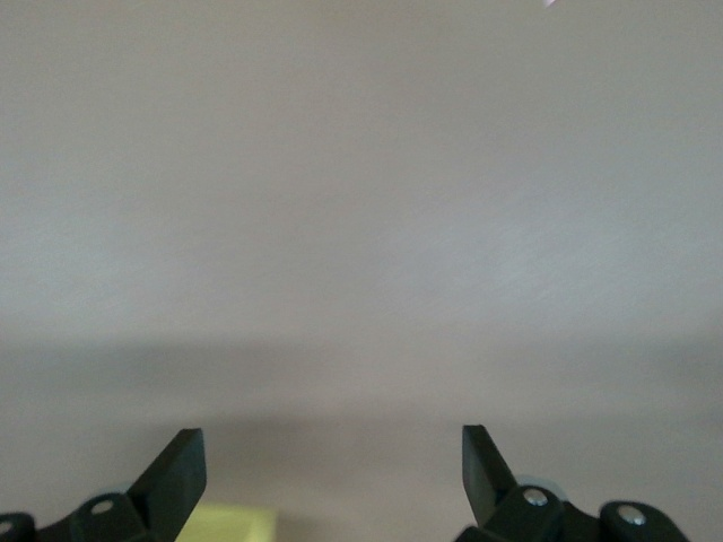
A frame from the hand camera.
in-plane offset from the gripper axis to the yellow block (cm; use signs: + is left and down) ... 8.0, 10.1
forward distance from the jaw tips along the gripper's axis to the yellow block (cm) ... 8.6
